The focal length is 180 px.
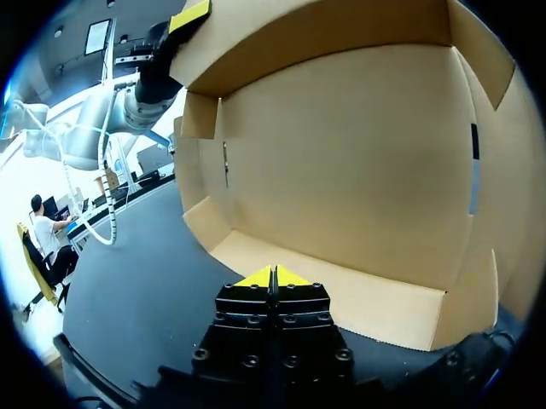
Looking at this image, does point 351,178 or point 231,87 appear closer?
point 351,178

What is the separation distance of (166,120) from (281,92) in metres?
3.490

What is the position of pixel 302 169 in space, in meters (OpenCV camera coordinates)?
(0.018, -0.024, 0.118)

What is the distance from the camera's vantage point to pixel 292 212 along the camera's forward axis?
0.438 feet

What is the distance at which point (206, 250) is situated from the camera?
0.161 m

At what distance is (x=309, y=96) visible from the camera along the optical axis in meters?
0.098

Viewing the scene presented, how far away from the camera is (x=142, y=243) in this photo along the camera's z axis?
0.201 metres

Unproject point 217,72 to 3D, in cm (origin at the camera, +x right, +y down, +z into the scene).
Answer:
(-4.3, -9.9, 10.2)

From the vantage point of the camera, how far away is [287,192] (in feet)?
0.434

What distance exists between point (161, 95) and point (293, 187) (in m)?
0.225

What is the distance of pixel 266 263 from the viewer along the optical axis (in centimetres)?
13.6

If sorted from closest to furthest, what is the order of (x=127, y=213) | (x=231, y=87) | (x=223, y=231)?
(x=231, y=87)
(x=223, y=231)
(x=127, y=213)

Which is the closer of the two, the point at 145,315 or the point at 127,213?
the point at 145,315

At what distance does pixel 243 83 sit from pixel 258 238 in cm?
14.3

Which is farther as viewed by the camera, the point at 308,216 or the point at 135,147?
the point at 135,147

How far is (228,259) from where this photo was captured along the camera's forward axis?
14.8cm

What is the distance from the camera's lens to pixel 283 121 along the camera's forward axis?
0.384 ft

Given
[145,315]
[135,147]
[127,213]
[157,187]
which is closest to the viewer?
[145,315]

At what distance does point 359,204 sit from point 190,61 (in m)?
0.169

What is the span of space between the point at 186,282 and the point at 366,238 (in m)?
0.136

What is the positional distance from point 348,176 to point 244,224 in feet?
0.381

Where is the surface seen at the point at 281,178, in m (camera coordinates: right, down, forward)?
(0.004, -0.020, 0.133)

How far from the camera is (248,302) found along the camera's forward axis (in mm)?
71
